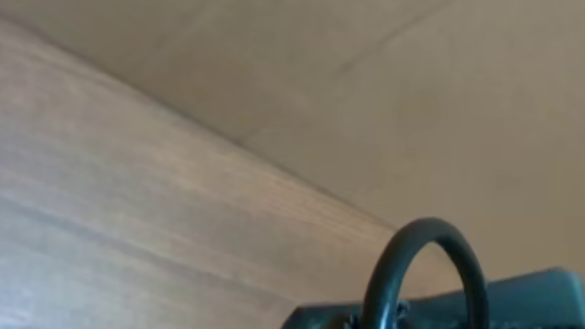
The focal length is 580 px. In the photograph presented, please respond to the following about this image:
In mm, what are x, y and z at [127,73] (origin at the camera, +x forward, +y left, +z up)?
(627, 168, 95)

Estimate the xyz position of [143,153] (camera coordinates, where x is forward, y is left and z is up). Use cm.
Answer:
(61.9, 14.9, 1.2)

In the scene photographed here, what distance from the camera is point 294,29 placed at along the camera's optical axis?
54.2 centimetres

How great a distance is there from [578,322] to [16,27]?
22.67 inches

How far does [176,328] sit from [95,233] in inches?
4.57

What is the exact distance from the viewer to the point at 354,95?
605 millimetres

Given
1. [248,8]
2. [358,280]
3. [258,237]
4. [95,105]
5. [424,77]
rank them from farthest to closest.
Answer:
[358,280] → [258,237] → [95,105] → [424,77] → [248,8]

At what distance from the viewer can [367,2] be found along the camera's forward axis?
19.74 inches

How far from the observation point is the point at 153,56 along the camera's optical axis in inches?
23.63

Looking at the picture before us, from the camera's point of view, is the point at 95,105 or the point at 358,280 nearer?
the point at 95,105

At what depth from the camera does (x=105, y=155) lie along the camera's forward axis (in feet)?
1.95

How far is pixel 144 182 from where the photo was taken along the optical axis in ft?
2.00

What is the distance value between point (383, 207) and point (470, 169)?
14.4 centimetres

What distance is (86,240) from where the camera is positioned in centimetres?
55.1

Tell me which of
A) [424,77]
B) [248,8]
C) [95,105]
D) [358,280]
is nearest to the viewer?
[248,8]

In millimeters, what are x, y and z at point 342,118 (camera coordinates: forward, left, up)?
(638, -56, 51)

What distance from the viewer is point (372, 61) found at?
561 millimetres

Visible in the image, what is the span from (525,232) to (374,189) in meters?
0.23

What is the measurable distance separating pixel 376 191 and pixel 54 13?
41.5cm

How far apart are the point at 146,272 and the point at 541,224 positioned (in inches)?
20.28

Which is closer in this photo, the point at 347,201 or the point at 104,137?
the point at 104,137

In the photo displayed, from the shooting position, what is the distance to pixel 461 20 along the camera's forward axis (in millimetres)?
500

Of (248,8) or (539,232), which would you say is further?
(539,232)
